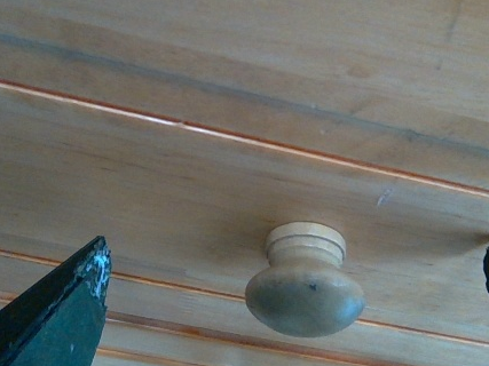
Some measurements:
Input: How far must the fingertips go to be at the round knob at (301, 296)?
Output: around 1.2 centimeters
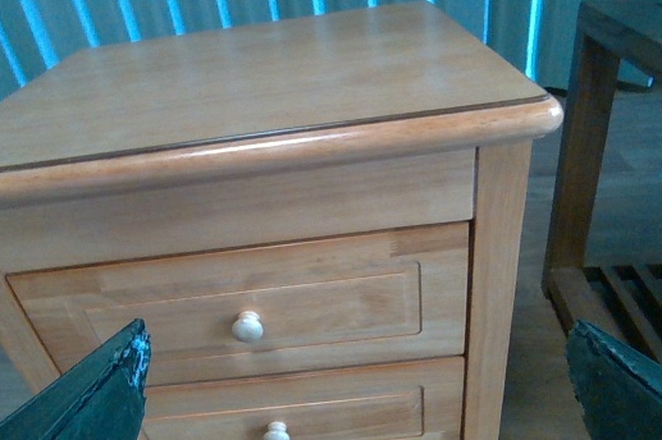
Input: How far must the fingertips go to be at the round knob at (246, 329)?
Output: around 32.5 centimeters
